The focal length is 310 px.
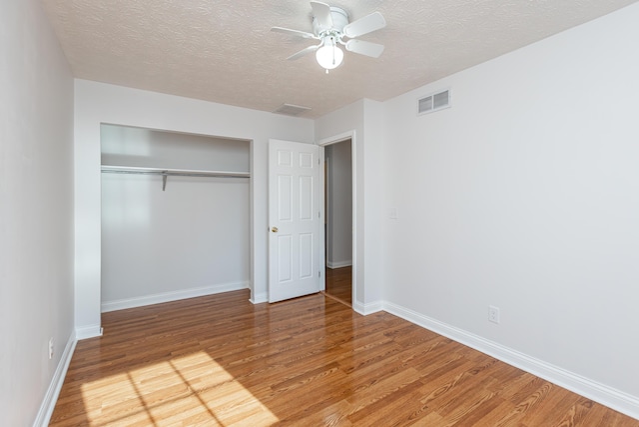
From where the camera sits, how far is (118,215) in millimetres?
3721

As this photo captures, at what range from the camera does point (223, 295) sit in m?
4.29

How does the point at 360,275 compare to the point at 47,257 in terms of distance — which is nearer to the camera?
the point at 47,257

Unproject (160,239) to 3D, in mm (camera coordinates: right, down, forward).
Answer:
(-2057, 335, 3984)

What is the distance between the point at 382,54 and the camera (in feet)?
8.21

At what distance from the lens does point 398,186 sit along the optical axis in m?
3.51

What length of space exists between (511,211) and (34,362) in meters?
3.32

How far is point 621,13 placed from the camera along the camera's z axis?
1933 millimetres

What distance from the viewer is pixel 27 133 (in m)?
1.62

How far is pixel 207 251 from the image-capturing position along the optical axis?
431cm

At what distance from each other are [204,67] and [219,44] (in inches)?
18.4

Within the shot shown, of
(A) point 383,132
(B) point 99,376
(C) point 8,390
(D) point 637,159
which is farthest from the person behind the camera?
(A) point 383,132

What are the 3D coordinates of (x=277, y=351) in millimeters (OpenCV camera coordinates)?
(-372, 1208, 2705)

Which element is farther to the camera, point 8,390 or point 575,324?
point 575,324

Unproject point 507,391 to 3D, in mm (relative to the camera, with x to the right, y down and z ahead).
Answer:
(1302, 1230, 2135)

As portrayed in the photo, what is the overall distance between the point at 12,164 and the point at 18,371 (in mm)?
957

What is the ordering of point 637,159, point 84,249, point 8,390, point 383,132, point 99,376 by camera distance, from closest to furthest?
point 8,390 < point 637,159 < point 99,376 < point 84,249 < point 383,132

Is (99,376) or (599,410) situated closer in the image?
(599,410)

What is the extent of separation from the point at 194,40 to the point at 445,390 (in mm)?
3081

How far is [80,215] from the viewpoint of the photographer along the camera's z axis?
2.96 meters

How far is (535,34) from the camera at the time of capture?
221 centimetres

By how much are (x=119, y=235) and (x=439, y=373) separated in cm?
374

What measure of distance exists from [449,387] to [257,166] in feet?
10.2
